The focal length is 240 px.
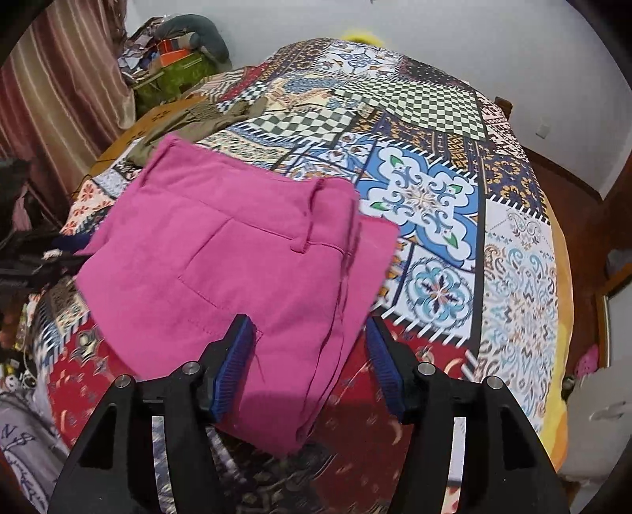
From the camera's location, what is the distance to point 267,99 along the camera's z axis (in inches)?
15.51

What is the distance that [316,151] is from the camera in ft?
0.831

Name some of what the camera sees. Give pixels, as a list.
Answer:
- curtain (51, 79)

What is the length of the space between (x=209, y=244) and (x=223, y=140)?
20.1cm

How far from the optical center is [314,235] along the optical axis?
0.142m

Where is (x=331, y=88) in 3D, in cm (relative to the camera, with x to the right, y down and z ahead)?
(3.9, -29.1, 33.5)

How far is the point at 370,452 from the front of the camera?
0.099 metres

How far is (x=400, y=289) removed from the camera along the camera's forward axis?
168 mm

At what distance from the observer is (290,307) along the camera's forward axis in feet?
0.401

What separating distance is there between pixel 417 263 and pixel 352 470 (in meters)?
0.153

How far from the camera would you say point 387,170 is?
23.9cm

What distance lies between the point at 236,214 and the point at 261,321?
0.071 m

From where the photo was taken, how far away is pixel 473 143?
0.277m

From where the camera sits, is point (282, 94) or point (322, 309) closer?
point (322, 309)

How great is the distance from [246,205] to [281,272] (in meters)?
0.054

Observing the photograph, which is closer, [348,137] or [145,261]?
[145,261]

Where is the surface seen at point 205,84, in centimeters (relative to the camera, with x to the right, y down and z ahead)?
(-45.1, -78.0, 79.2)

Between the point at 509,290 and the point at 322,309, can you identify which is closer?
the point at 322,309
